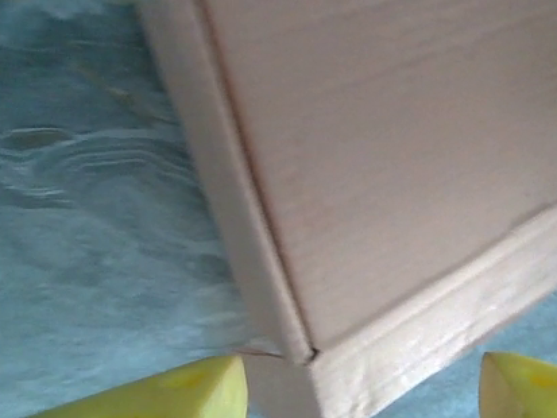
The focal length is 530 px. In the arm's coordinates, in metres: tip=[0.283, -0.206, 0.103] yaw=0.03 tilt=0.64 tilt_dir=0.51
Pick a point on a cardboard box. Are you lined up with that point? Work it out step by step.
Cardboard box: pixel (393, 96)
Where the gripper would land if lowered vertically: (204, 255)
Gap right in the picture ≈ 0.041 m
Gap up in the picture ≈ 0.049 m
Picture right, in the arm's axes = (cos(yaw), sin(yaw)) = (cos(0.03), sin(0.03)) = (1.000, 0.030)
Picture up, in the arm's axes = (-sin(yaw), cos(yaw)) = (-0.030, 1.000)
Move = gap right * picture right + gap up * picture up = 0.041 * (1.000, 0.030) + 0.049 * (-0.030, 1.000) = (0.040, 0.050) m
New position = tip + move = (0.283, -0.206) + (0.040, 0.050) = (0.323, -0.156) m
Length of the move = sqrt(0.040^2 + 0.050^2) = 0.064 m
Lined up (within 0.02 m)? 0.064 >= 0.02, so no
